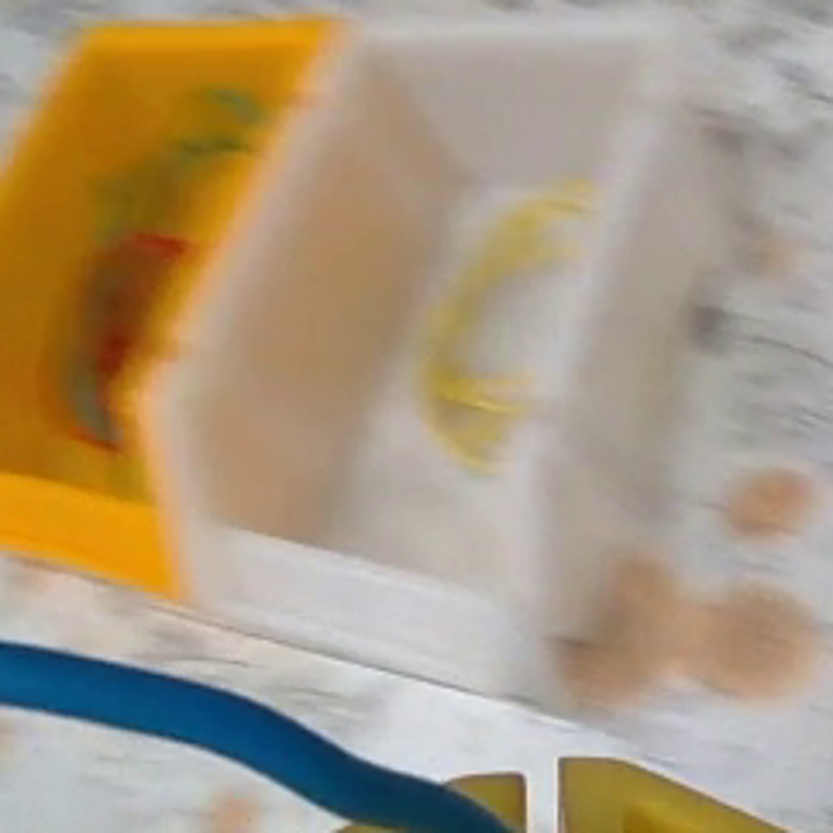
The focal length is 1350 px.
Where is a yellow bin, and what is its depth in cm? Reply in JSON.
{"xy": [39, 339], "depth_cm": 46.8}
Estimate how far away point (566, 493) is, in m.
0.323
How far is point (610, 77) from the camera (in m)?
0.382
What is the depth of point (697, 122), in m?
0.364
